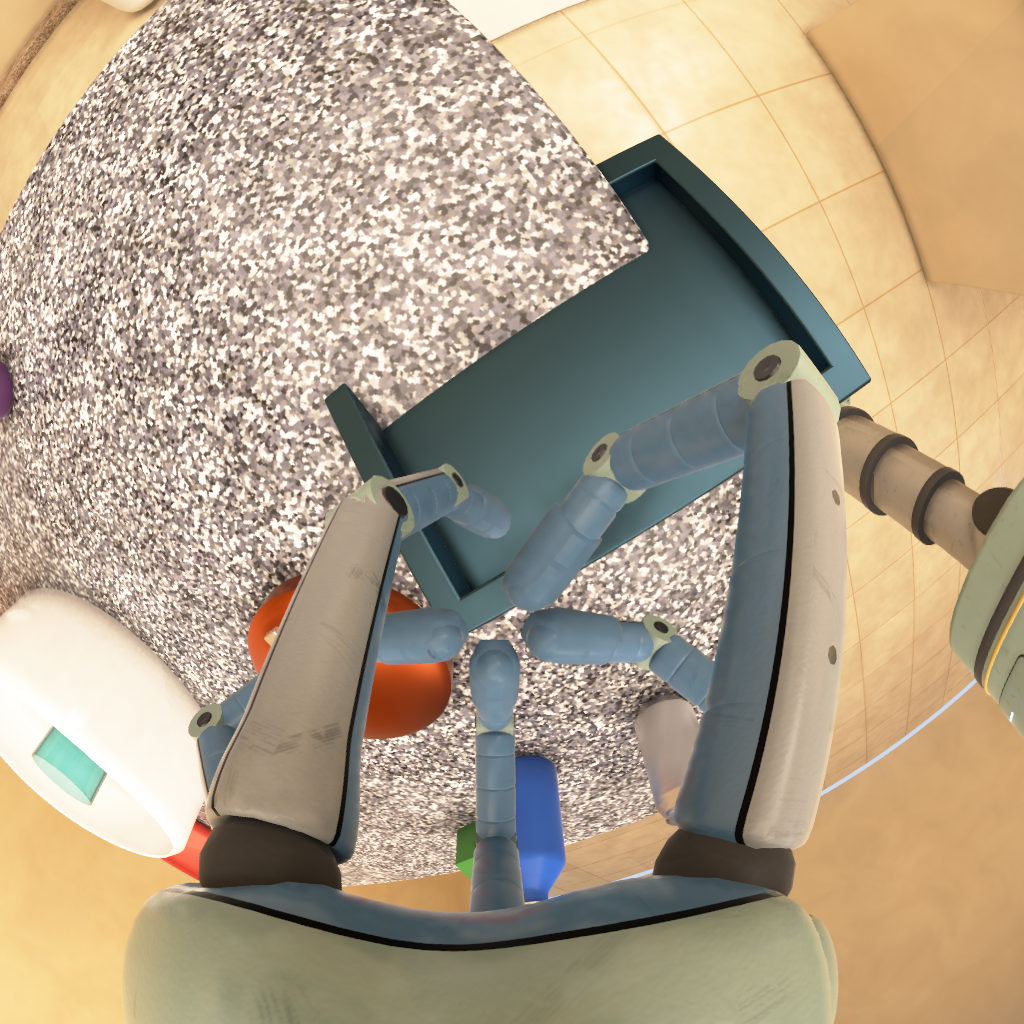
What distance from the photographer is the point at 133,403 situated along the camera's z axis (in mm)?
264

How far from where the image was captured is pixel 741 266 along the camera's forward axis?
220 mm

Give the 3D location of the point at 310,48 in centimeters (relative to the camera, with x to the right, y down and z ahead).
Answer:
(-12.8, -29.5, 16.6)

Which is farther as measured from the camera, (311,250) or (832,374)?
(311,250)

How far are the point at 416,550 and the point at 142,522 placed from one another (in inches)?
10.62

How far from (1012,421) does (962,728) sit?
2269mm

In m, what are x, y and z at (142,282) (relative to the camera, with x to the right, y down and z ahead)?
(-0.264, -0.164, 0.226)

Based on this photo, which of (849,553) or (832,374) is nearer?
(832,374)

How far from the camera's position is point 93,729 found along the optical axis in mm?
266

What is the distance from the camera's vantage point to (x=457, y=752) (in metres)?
0.433

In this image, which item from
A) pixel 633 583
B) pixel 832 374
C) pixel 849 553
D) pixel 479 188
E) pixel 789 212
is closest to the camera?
pixel 832 374

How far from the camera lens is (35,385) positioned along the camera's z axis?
245 mm

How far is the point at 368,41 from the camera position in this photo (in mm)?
168

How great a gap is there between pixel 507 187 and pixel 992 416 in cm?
223.6

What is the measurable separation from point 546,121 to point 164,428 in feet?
1.101

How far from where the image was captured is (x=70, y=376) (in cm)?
24.8

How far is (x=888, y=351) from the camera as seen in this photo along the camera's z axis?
1.072 meters

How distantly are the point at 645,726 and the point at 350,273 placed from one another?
427 millimetres

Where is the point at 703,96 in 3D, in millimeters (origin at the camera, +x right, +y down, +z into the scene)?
(498, -1082, 778)

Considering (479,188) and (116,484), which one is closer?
(479,188)

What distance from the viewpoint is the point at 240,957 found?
16mm

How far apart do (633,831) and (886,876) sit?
6.009 feet

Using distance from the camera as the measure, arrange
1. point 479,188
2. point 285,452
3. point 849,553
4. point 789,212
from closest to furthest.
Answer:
point 479,188 → point 285,452 → point 789,212 → point 849,553
